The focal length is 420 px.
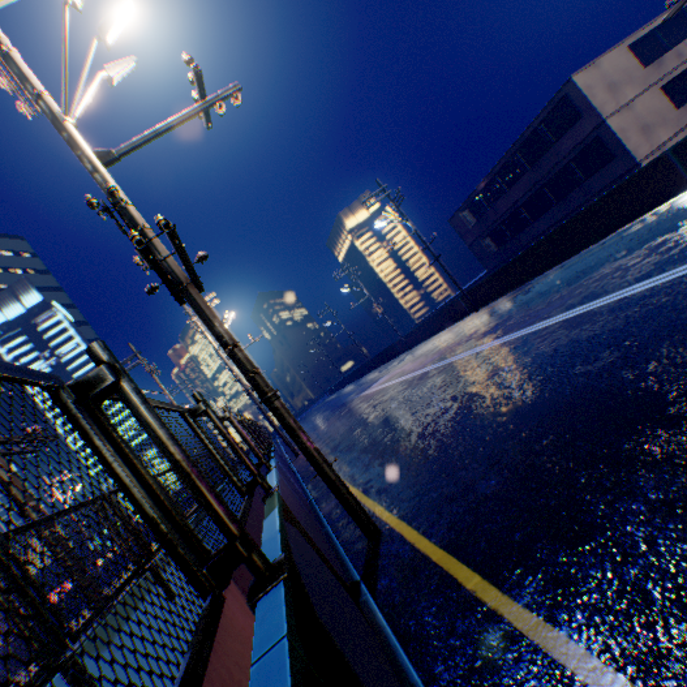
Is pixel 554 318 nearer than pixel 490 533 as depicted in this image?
No

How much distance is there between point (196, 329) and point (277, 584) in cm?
1993

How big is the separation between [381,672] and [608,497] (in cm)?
201

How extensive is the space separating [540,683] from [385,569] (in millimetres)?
2319

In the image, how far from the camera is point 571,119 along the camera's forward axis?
26.2 m

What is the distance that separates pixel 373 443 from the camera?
10.5 metres

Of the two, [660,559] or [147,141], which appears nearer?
[660,559]

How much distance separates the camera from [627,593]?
221 cm

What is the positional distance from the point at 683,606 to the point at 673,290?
547 centimetres

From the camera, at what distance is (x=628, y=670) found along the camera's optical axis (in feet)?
6.07

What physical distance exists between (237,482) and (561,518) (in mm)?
2842

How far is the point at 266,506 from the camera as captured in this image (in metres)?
3.64

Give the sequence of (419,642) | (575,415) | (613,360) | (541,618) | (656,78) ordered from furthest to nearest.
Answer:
(656,78), (613,360), (575,415), (419,642), (541,618)

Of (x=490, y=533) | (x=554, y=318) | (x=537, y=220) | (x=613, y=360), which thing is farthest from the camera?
(x=537, y=220)

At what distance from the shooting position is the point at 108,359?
1.80 m

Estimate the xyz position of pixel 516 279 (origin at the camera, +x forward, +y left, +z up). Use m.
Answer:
(21.27, -8.59, 3.09)

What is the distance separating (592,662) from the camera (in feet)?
6.51

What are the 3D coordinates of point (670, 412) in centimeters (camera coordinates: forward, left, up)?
(346, -268, -58)

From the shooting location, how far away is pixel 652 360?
4527mm

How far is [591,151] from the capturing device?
86.3 feet

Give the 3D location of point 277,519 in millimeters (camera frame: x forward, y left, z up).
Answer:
(2824, 469, -1238)

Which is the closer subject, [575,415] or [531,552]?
[531,552]

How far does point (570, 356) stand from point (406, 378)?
41.1 feet
